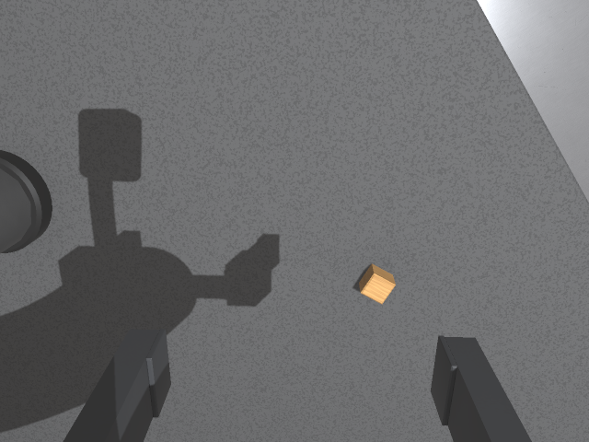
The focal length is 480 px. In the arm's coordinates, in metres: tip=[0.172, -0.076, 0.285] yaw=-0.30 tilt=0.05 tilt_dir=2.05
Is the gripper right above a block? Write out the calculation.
Block: pixel (376, 284)
Where the gripper would land: (315, 172)
Gap right in the picture ~ 0.056 m
Gap up in the picture ~ -0.092 m
Picture right, in the arm's axes = (cos(yaw), sin(yaw)) = (cos(-0.30), sin(-0.30)) = (0.955, -0.296)
Picture up, in the arm's axes = (-sin(yaw), cos(yaw)) = (0.296, 0.955)
Move = gap right * picture right + gap up * picture up = 0.056 * (0.955, -0.296) + (-0.092) * (0.296, 0.955) = (0.026, -0.104) m
Target = tip + move = (0.172, -0.076) + (0.026, -0.104) = (0.198, -0.180) m
Distance to move = sqrt(0.026**2 + (-0.104)**2) = 0.107 m
Lined up (within 0.02 m)? 0.107 >= 0.02, so no
